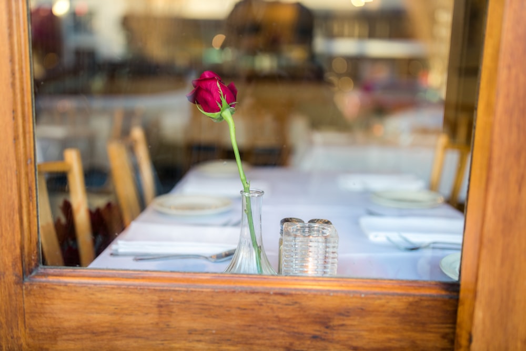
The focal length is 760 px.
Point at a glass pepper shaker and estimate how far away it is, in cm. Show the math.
Location: (281, 238)
Endpoints: (277, 273), (290, 217)
Span in the image = √((290 − 277)² + (273 − 217)²) = 57 px
True span ≈ 10.5 cm
Distance = focal length × true span ÷ span in the image = 760 × 10.5 ÷ 57 = 140.0 cm
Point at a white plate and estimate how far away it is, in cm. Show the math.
Location: (191, 204)
Endpoints: (152, 203), (231, 204)
Span in the image = √((231 − 152)² + (204 − 203)²) = 79 px
True span ≈ 20.4 cm
Distance = focal length × true span ÷ span in the image = 760 × 20.4 ÷ 79 = 196.3 cm
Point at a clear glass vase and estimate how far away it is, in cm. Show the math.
Location: (245, 243)
Endpoints: (250, 273), (252, 189)
Span in the image = √((252 − 250)² + (273 − 189)²) = 84 px
True span ≈ 14.3 cm
Distance = focal length × true span ÷ span in the image = 760 × 14.3 ÷ 84 = 129.4 cm
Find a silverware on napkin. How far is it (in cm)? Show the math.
Location: (175, 256)
Endpoints: (133, 258), (233, 254)
Span in the image = √((233 − 133)² + (258 − 254)²) = 100 px
True span ≈ 19.2 cm
Distance = focal length × true span ÷ span in the image = 760 × 19.2 ÷ 100 = 145.9 cm
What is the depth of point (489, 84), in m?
1.117
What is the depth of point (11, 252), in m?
1.209
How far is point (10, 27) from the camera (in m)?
1.173
